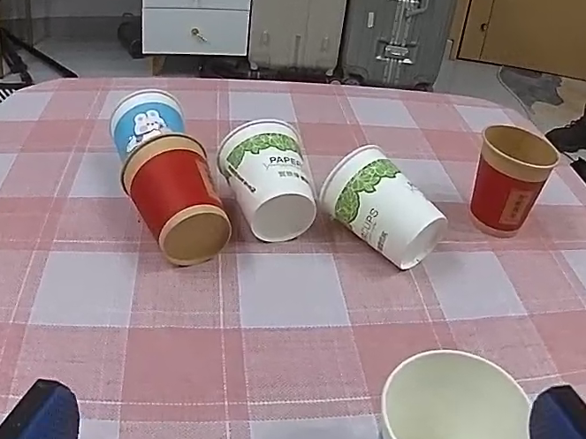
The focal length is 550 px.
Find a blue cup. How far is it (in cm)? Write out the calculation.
Position in the image: (148, 114)
Edge pixels: (112, 137), (178, 102)
Apparent size = √((178 - 112)² + (137 - 102)²) = 75 px
Real size ≈ 7.6 cm
Distance from the camera = focal length · real size / apparent size = 550 · 7.6 / 75 = 55.7 cm
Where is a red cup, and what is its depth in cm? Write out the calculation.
Position in the image: (167, 182)
Edge pixels: (140, 213), (214, 187)
Apparent size = √((214 - 140)² + (213 - 187)²) = 78 px
Real size ≈ 6.9 cm
Distance from the camera = focal length · real size / apparent size = 550 · 6.9 / 78 = 48.7 cm
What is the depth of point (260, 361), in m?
0.392
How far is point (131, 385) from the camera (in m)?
0.357
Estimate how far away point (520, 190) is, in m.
0.511
